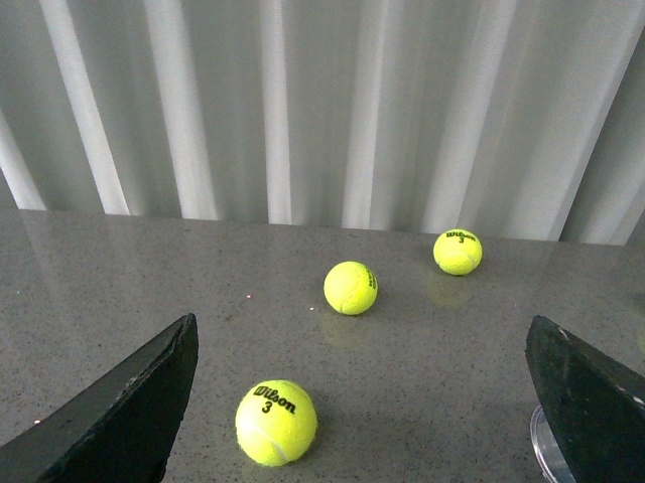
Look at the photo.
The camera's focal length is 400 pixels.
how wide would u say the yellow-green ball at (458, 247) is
6.8 cm
